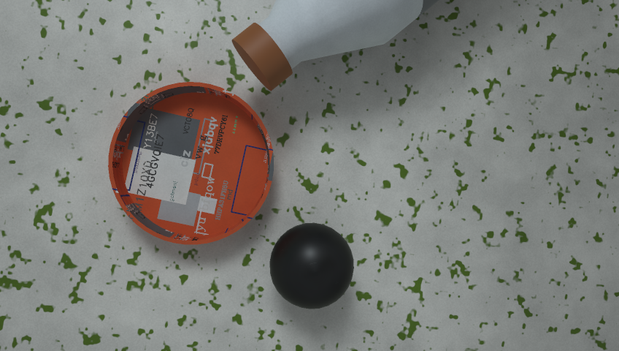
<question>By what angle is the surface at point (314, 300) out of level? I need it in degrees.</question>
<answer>40</answer>
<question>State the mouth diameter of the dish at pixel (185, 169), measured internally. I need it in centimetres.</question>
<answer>8</answer>
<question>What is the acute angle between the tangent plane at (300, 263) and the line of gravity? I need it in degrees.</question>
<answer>67</answer>
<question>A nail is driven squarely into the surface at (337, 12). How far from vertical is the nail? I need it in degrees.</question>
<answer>35</answer>
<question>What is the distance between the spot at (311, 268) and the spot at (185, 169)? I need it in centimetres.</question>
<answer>9</answer>
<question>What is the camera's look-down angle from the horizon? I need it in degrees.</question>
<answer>85</answer>
